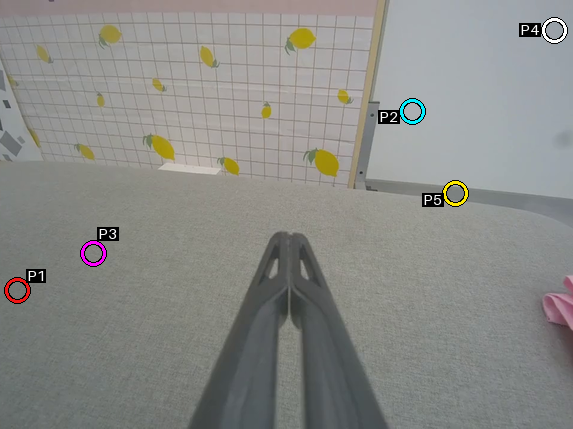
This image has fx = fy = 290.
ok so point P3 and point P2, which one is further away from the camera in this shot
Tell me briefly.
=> The more distant is point P2.
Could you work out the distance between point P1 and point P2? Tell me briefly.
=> About 43.7 in, straight-line.
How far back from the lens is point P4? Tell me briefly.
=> Roughly 32.8 in from the viewpoint.
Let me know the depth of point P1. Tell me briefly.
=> It's about 10.8 in away.
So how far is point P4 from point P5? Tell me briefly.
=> Estimated: 22.2 in.
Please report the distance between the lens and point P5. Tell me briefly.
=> Roughly 44.9 in from the viewpoint.
